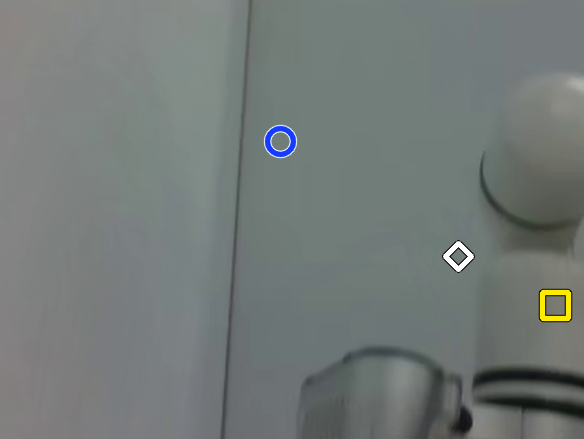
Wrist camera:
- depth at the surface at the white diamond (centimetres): 87.2
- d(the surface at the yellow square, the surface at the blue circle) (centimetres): 45.0
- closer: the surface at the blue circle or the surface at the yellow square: surface at the yellow square
